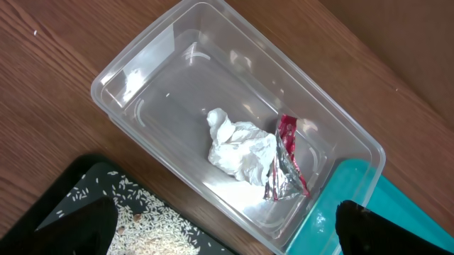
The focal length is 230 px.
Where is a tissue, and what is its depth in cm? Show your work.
Location: (237, 148)
Endpoints: (210, 136), (271, 163)
Span in pixels = sqrt((271 - 210)^2 + (163 - 136)^2) = 67 px
Actual span ≈ 9.1 cm
Distance = focal length * actual span / span in pixels = 230 * 9.1 / 67 = 31.2 cm
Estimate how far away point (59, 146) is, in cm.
29.8
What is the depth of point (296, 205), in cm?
35.8
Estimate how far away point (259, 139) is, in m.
0.321
